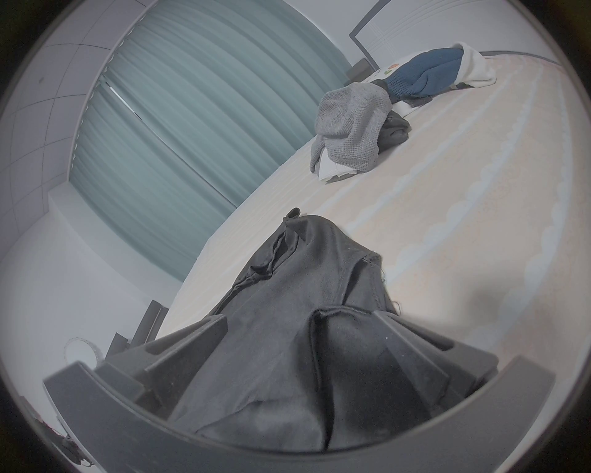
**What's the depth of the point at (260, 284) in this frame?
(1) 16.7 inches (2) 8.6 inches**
(2)

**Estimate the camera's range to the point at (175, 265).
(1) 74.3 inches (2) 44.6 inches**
(1)

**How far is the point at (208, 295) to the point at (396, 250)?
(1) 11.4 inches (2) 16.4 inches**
(2)

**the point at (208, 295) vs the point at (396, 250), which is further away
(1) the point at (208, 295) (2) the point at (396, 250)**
(1)

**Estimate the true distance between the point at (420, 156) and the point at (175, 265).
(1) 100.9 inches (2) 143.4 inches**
(1)

